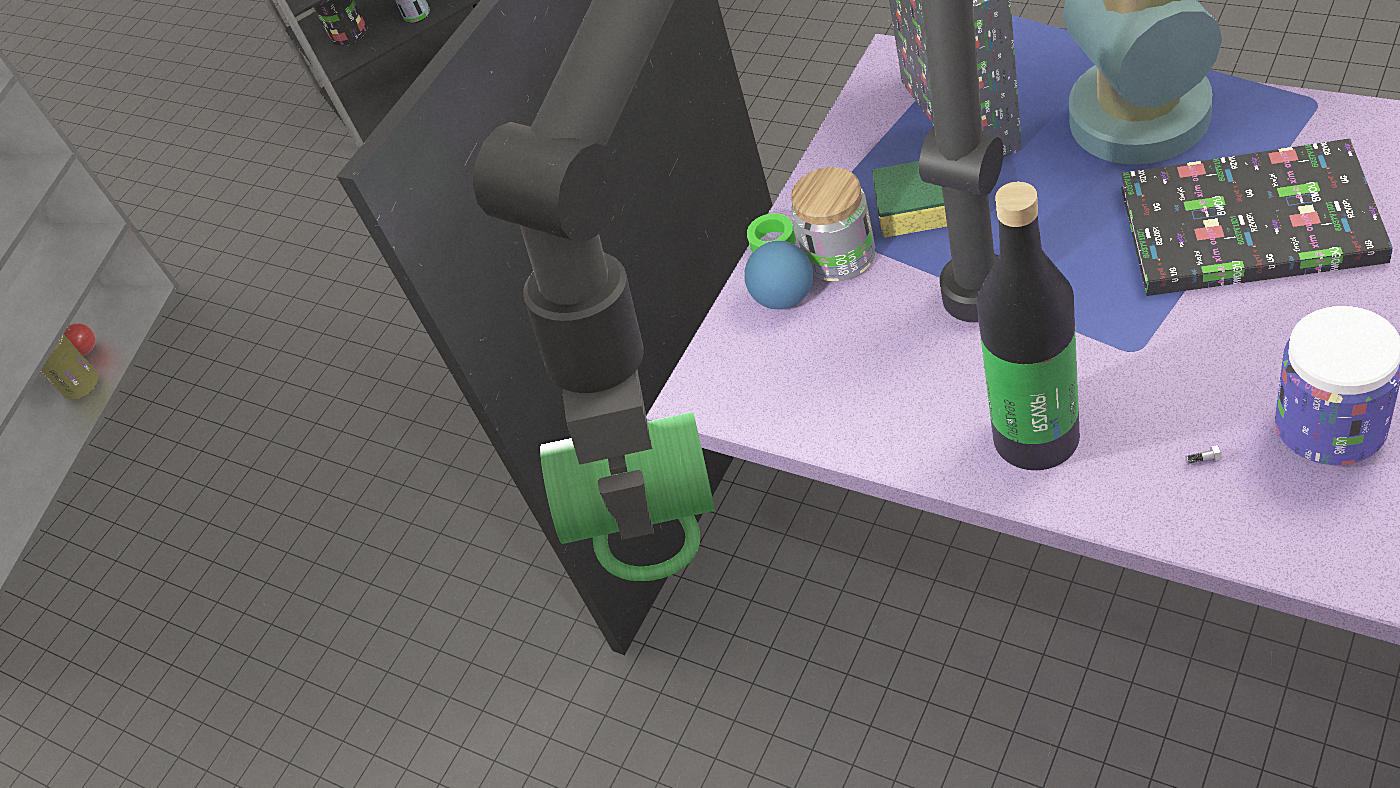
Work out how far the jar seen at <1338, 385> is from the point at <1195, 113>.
41.8cm
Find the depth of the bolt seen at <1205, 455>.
121.9cm
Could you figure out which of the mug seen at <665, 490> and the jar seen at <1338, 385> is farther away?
the jar
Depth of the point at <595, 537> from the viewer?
93.6cm
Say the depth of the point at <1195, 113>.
143.2cm
